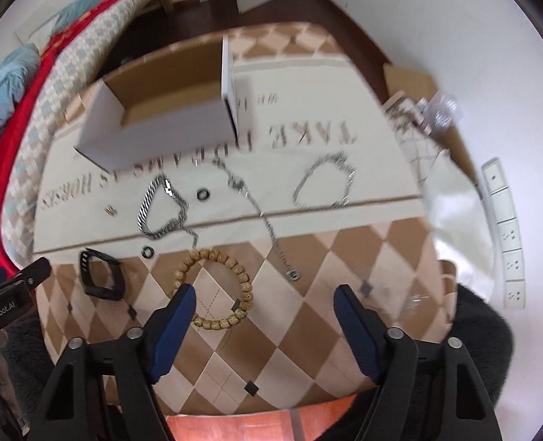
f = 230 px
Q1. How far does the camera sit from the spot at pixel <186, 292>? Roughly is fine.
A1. Looks like 10 cm.

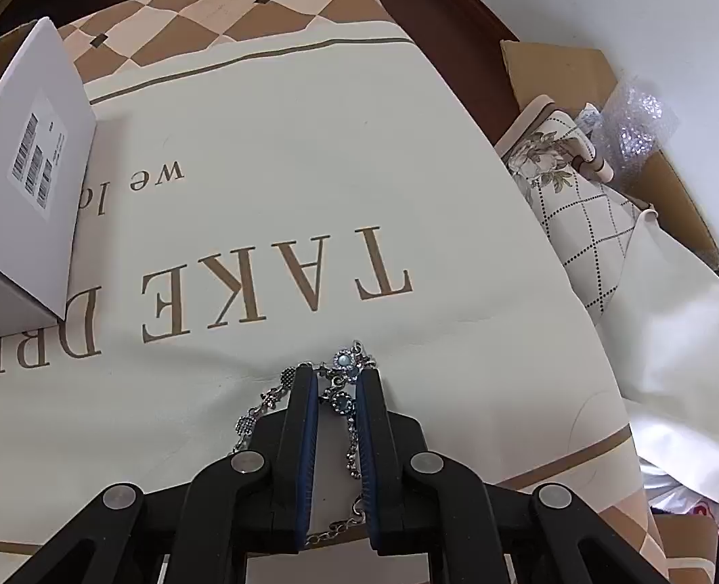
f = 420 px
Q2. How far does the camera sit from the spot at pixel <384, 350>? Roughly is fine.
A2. Looks like 14 cm.

